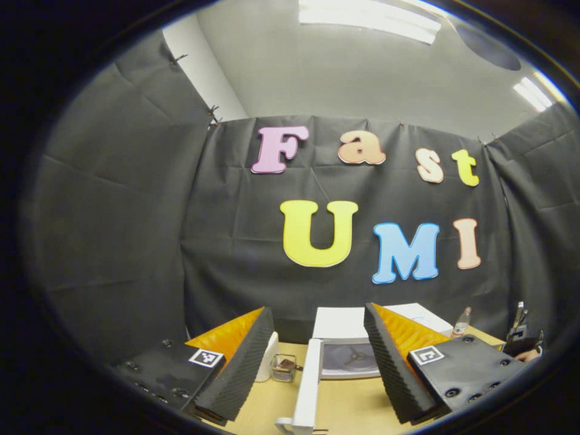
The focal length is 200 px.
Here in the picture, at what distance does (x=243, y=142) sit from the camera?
3.427ft

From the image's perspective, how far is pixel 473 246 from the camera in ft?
2.230

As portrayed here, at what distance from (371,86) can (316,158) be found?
70.14 inches

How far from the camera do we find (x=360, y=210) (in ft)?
2.811

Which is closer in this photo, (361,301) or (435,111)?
(361,301)

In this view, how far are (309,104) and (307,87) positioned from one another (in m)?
0.322

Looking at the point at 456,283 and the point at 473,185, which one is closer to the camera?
the point at 456,283

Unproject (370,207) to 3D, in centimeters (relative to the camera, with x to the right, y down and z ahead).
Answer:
(37.6, -5.5, 85.6)

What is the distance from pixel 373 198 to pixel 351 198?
0.113 metres

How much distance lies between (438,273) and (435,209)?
1.233 feet

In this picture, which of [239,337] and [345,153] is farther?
[345,153]

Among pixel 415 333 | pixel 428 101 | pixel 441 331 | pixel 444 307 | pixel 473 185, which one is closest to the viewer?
pixel 415 333

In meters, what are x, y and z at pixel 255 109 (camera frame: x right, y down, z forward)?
(-0.565, -1.807, 2.435)

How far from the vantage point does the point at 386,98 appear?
5.763ft

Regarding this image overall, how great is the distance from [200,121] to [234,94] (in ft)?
5.583

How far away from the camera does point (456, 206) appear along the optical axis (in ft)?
2.510

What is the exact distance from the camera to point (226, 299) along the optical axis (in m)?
0.789

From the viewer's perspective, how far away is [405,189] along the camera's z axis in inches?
32.83

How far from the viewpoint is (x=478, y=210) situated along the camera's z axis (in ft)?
2.379

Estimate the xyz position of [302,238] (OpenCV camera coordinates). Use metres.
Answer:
(0.053, 0.106, 0.836)

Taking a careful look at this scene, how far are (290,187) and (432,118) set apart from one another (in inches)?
96.83

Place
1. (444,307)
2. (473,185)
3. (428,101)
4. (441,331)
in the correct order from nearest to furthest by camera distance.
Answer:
(441,331) → (444,307) → (473,185) → (428,101)

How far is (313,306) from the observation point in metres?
0.744
